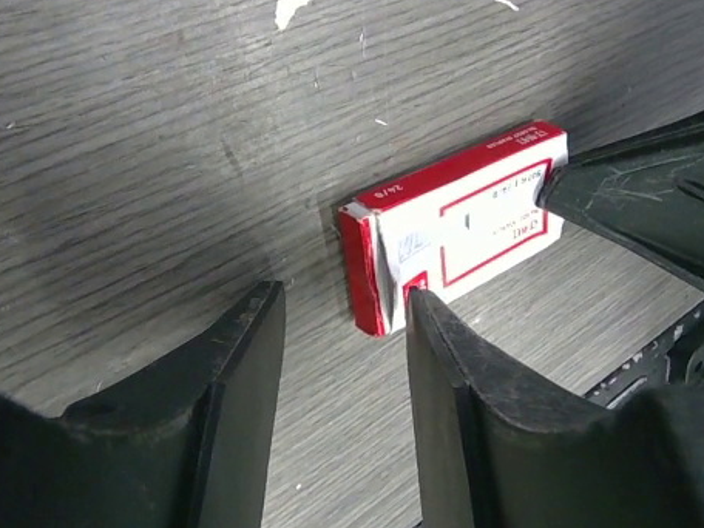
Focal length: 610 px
<question>The surface at x=627, y=270 — depth? Reply in plain English.</question>
<answer>The surface at x=627, y=270 sits about 25 centimeters away.</answer>
<question>How far away from the viewer does the surface at x=107, y=250 sit? Reply in plain English.</question>
<answer>Close to 12 centimeters.</answer>
<question>Along the viewing direction, how far away is the surface at x=165, y=115? Reply in plain English.</question>
<answer>It's 12 centimeters away.</answer>
<question>Where along the depth axis is the surface at x=59, y=411, counting from the camera? Reply in plain English.</question>
<answer>It's 13 centimeters away.</answer>
<question>Figure out the depth difference between the surface at x=372, y=311 and the closer surface at x=198, y=517
Reply in plain English.</question>
<answer>About 9 centimeters further away.</answer>
<question>Depth to the surface at x=433, y=124, please. Reply in plain English.</question>
<answer>16 centimeters from the camera.</answer>
<question>Any idea how far the surface at x=107, y=250 is from the surface at x=627, y=270? Reply in plain English.</question>
<answer>I get 21 centimeters.</answer>
